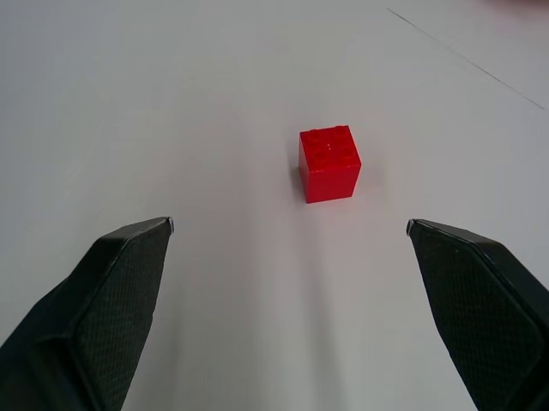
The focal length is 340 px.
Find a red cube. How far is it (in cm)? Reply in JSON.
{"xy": [330, 163], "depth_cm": 19.2}
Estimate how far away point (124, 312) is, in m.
0.069
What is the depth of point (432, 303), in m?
0.087
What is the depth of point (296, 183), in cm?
23.2
